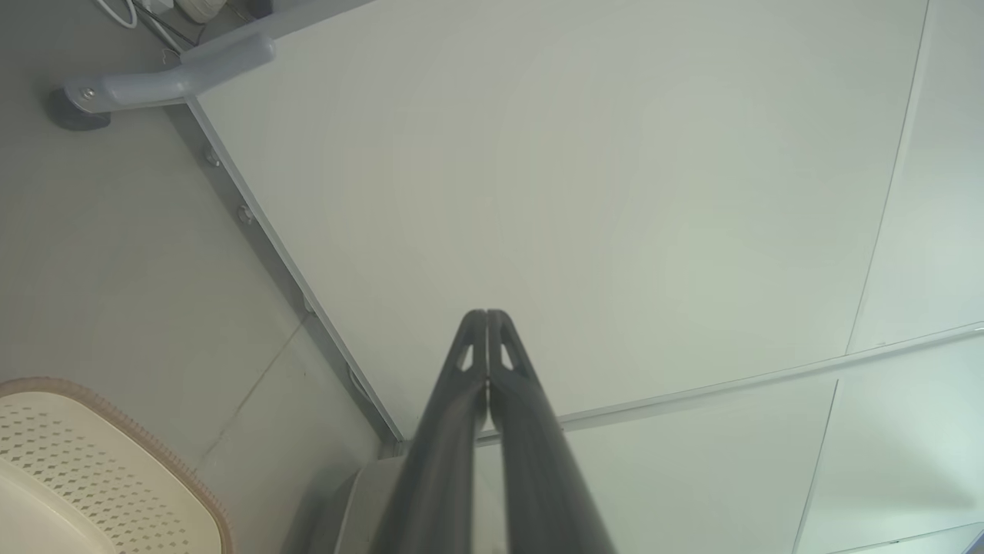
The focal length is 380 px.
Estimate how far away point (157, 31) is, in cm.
62.5
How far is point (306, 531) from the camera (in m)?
0.674
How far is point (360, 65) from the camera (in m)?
0.551
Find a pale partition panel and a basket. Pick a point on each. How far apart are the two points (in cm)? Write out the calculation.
Pale partition panel: pixel (577, 191), depth ~ 63.7 cm
Basket: pixel (84, 454), depth ~ 31.8 cm
Gap across the image ~ 59.5 cm
Depth gap = 63.7 - 31.8 = 31.9 cm
Distance = sqrt(gap across the image**2 + depth gap**2) = sqrt(59.5**2 + 31.9**2) = 67.5 cm
